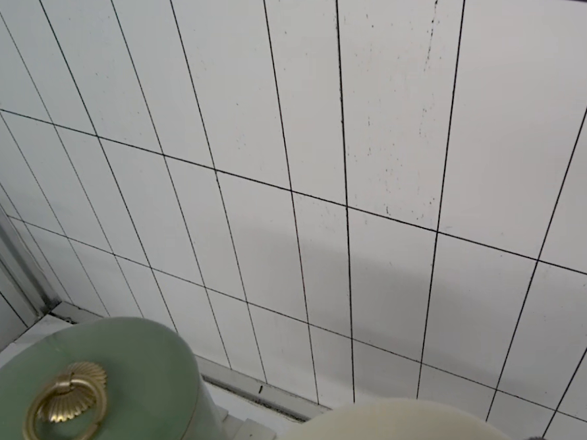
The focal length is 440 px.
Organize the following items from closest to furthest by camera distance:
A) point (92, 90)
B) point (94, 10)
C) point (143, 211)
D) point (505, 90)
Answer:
point (505, 90) → point (94, 10) → point (92, 90) → point (143, 211)

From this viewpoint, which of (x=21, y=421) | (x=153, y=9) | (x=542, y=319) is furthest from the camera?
(x=153, y=9)

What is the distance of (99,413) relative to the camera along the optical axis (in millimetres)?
161

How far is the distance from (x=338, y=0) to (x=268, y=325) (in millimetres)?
352

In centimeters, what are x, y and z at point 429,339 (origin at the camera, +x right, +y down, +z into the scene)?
(13.0, 10.7, 39.9)

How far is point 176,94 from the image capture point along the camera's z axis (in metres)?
0.403

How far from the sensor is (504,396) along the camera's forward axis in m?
0.384

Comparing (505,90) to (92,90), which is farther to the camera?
(92,90)

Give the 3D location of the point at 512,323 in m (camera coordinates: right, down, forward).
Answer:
(0.182, 0.080, 0.332)

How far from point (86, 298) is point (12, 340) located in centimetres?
14.0

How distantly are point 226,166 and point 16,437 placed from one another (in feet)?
0.923

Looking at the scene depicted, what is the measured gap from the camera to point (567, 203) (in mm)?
257

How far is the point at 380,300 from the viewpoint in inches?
15.98

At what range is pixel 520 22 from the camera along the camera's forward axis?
0.226m

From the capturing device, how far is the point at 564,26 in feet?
0.702

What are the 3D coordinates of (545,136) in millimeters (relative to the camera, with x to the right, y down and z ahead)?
(152, -48, 246)

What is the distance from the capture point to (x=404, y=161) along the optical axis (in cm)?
31.4

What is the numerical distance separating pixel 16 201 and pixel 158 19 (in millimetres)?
410

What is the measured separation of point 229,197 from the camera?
1.449 ft

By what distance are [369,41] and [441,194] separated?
0.351ft

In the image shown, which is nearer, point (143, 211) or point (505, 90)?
point (505, 90)

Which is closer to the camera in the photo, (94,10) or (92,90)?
(94,10)

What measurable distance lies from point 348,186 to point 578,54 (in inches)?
7.31
